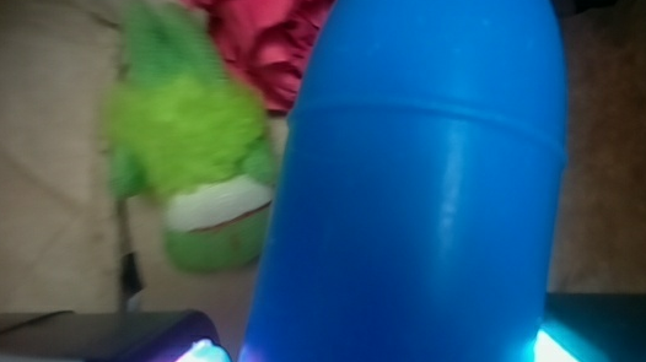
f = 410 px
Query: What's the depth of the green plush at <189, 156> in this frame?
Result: 10.6 cm
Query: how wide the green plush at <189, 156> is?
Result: 4.6 cm
